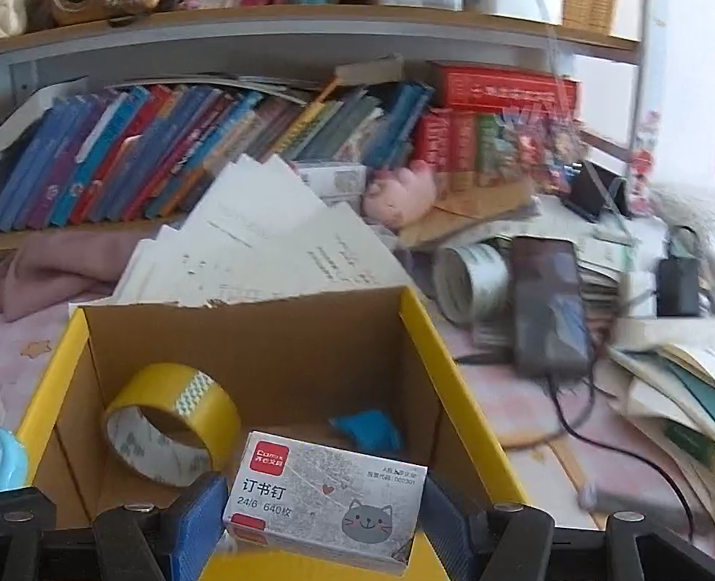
> For this image, determine the depth of the grey staple box at x=325, y=510. Use centimeters.
13.4 centimeters
> Work out how far the full bookshelf at x=266, y=30 is from the camera's viewpoint. Use centimeters.
65.9 centimeters
> Tell me how far into the scene the spot at x=676, y=125 sits, measured from the camera. Use centimeters.
99.2 centimeters
> What depth would a depth sensor at the camera report for the dark phone at x=550, y=311? Use centimeters.
52.0 centimeters
